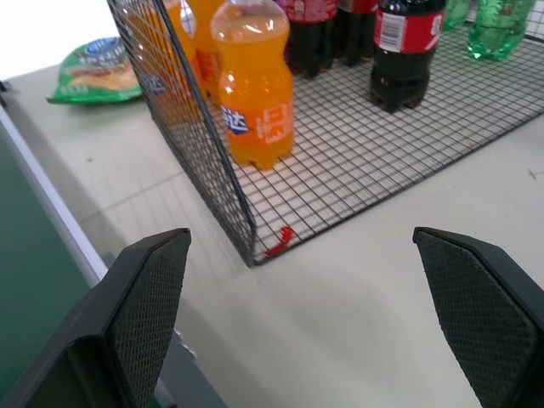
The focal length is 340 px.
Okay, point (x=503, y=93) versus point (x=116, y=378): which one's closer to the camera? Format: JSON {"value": "point (x=116, y=378)"}
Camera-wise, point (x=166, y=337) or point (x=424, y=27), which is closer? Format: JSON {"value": "point (x=166, y=337)"}
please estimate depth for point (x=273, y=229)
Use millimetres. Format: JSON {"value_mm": 254}
